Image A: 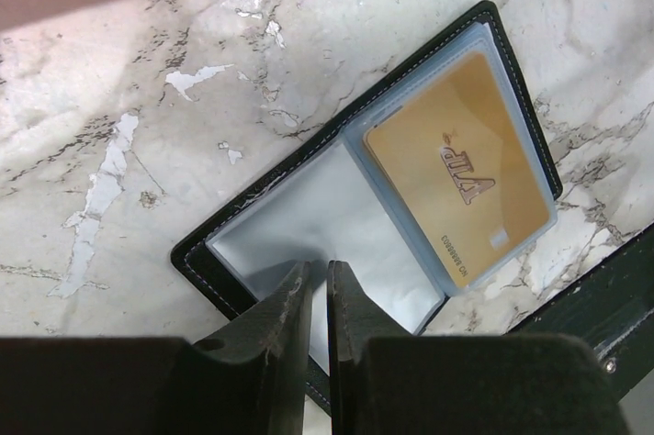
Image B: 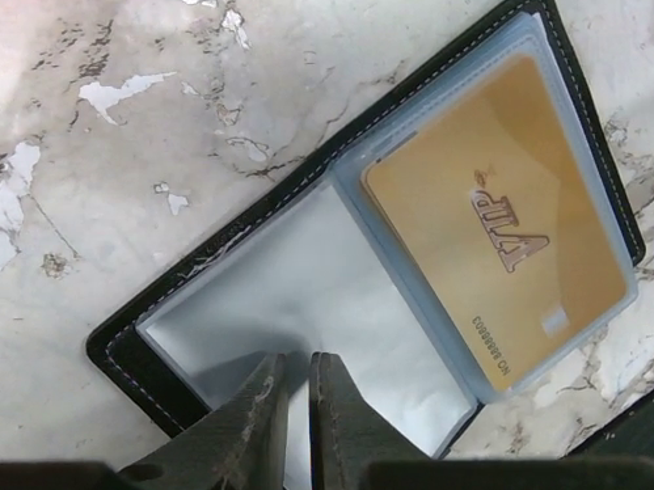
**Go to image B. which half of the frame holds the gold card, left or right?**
Right.

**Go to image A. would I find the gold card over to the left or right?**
Right.

